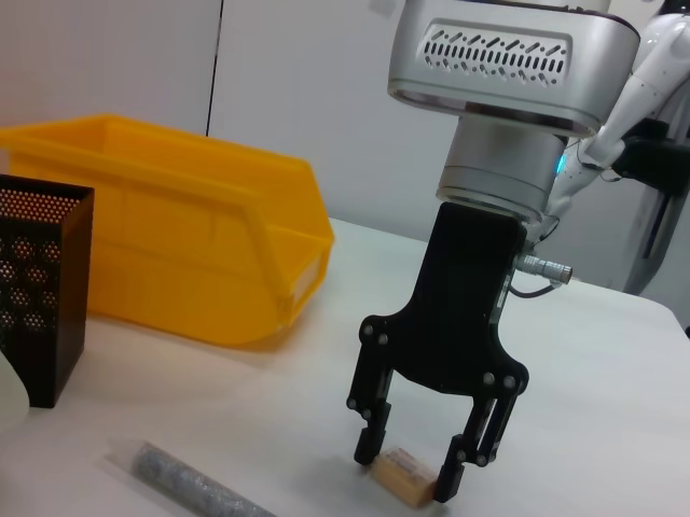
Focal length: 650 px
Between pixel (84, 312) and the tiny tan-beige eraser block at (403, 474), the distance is 22 centimeters.
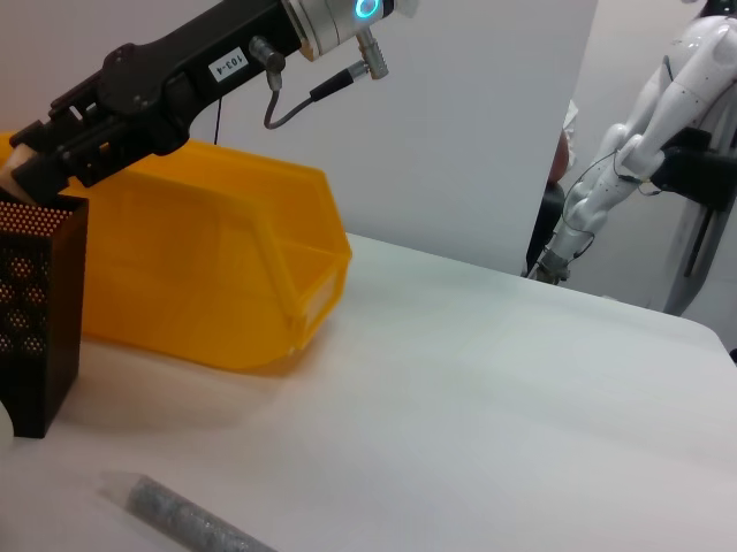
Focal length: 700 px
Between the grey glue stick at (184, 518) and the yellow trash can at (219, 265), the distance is 16 centimeters.
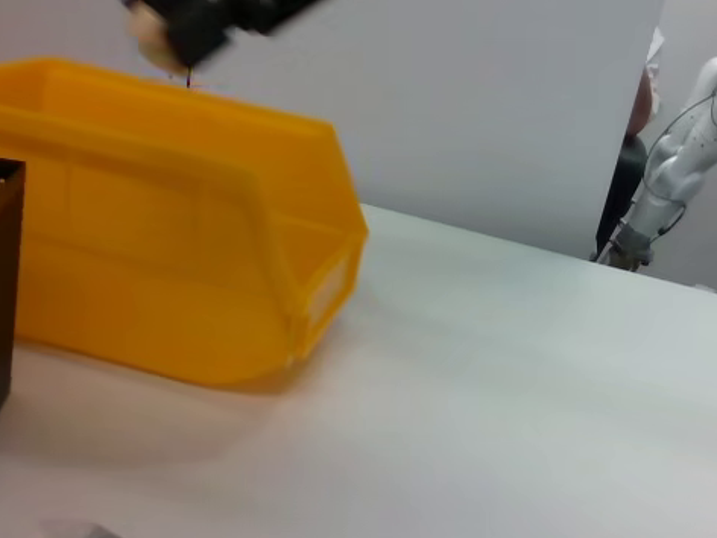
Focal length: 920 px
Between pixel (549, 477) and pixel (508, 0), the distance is 49 centimeters.
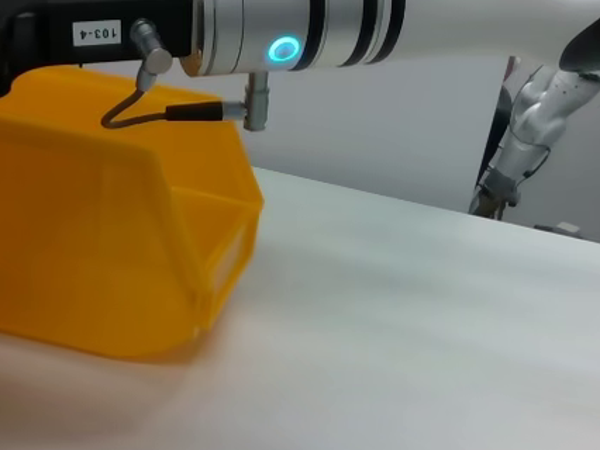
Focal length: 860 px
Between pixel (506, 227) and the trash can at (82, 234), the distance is 47 centimeters.
